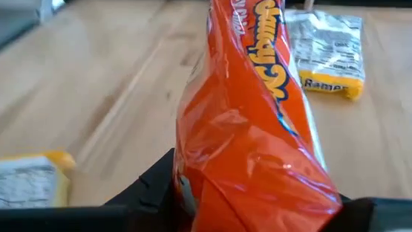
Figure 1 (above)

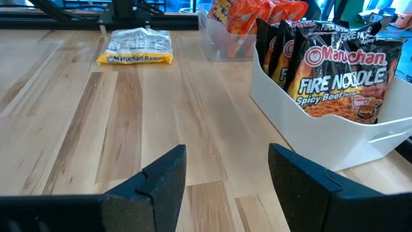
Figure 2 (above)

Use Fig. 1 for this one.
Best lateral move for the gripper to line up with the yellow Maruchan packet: right.
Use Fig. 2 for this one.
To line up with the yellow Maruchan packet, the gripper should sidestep left.
